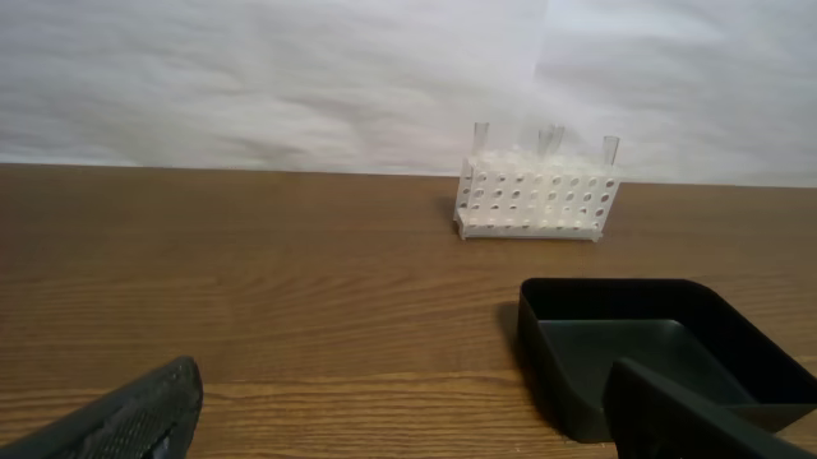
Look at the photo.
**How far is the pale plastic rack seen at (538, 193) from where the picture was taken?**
47.3 centimetres.

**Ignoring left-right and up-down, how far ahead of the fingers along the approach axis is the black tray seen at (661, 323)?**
24.2 centimetres.

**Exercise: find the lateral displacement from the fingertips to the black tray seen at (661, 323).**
Right by 23.8 centimetres.

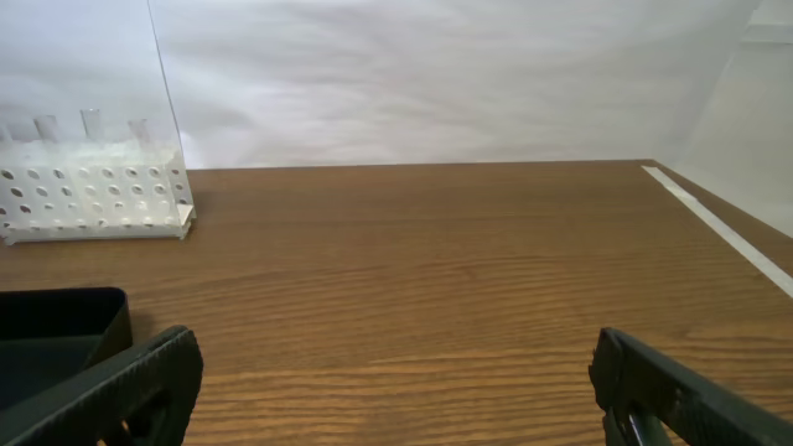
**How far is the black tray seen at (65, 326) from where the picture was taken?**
31.1 centimetres.

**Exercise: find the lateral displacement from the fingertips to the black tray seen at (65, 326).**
Left by 26.7 centimetres.

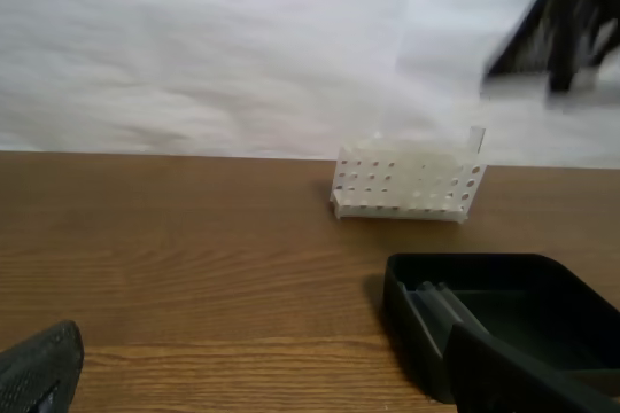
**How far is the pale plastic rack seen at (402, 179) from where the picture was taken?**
47.5 centimetres.

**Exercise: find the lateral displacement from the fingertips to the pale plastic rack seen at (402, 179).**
Right by 17.0 centimetres.

